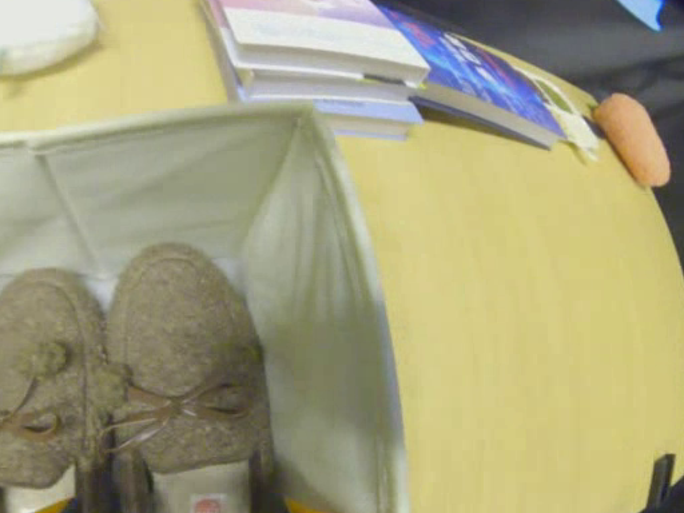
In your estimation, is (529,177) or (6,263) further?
(529,177)

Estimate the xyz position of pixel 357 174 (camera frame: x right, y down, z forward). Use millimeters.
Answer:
(16, -79, 366)

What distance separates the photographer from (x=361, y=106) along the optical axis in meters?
0.358

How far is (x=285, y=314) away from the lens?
190 millimetres

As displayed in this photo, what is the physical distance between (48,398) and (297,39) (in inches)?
12.38

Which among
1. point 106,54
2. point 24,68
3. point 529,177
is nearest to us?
point 24,68

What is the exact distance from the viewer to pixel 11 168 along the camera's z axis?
5.00 inches

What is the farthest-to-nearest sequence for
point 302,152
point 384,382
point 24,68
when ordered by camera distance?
point 24,68 > point 302,152 > point 384,382

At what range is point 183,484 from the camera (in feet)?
0.593

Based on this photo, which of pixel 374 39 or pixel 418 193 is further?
pixel 418 193

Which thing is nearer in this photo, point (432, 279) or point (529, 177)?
point (432, 279)

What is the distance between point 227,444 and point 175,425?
2.8cm

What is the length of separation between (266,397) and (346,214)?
0.128m

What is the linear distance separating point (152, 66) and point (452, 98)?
10.99 inches

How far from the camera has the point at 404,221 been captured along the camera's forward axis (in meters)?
0.360

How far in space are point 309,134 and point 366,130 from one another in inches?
9.95

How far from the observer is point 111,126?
126 mm

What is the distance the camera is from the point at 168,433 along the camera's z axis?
179mm

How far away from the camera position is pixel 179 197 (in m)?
0.180

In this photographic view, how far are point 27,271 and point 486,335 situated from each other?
1.105 ft

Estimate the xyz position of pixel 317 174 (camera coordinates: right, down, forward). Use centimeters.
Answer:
(-0.7, -3.2, 14.8)

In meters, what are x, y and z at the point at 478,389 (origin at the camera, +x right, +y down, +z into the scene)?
(0.114, 0.110, 0.322)

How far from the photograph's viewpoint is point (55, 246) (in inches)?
7.62
